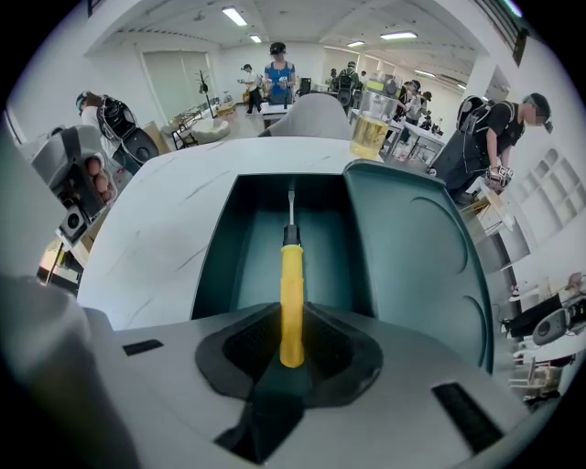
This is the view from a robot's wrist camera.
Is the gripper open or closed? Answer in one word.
Closed
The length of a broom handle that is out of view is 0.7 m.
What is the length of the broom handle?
0.7 m
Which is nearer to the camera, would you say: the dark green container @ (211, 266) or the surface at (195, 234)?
dark green container @ (211, 266)
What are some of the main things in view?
Screwdriver, green box, white table, chair, people, shelves
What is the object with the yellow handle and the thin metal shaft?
It is a screwdriver.
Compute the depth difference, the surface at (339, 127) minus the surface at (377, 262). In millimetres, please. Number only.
538
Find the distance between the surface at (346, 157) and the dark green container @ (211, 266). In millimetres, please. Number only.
308
